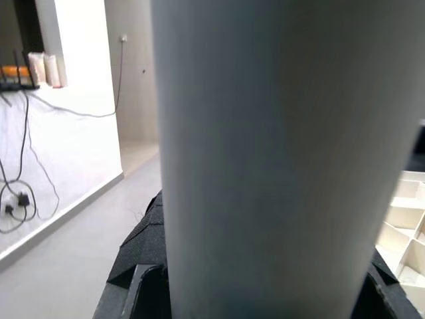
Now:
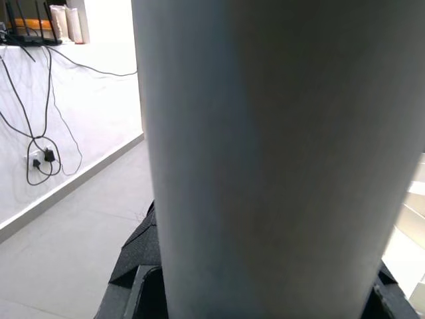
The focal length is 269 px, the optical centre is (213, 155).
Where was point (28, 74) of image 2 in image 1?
[3, 118]
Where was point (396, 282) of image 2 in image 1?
on the gripper
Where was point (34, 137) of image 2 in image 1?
[7, 182]
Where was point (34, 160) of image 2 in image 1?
[7, 206]
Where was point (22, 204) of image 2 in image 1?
out of view
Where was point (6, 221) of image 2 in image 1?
out of view
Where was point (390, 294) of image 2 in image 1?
on the gripper
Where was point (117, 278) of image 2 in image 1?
on the gripper
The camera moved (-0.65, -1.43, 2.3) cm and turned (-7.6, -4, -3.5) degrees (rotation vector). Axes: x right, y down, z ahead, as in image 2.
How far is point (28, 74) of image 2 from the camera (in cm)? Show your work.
Match in image 1: (3, 118)
Lens distortion: small
Without the rotation = (3, 118) rotated by (7.6, 4, 3.5) degrees = (30, 71)
Shift in y = 71 - 74 = -3 px, too small to triangulate
Estimated depth ≈ 112.9 cm
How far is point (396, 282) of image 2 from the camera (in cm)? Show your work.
Match in image 1: it moves with the camera, so can't triangulate
Estimated depth ≈ 6.5 cm
